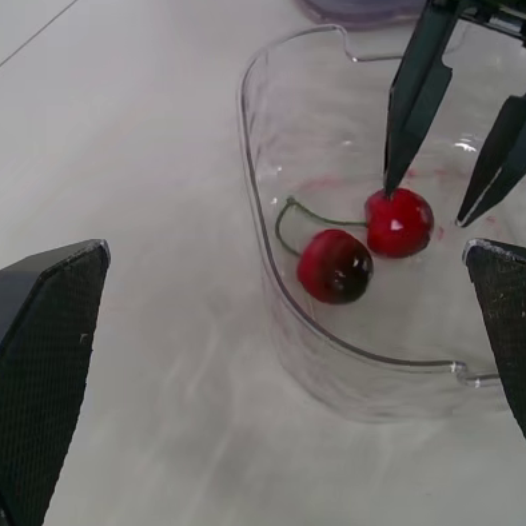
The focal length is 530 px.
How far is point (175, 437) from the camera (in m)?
0.20
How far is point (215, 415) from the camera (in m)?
0.20
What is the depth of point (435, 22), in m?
0.17
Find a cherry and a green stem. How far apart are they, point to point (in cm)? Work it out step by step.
Cherry: at (401, 220), depth: about 21.9 cm
Green stem: at (290, 203), depth: about 25.4 cm
Offset across the image: about 4.4 cm
Depth offset = 25.4 - 21.9 = 3.5 cm
Distance = sqrt(offset across the image^2 + depth offset^2) = sqrt(4.4^2 + 3.5^2) = 5.6 cm
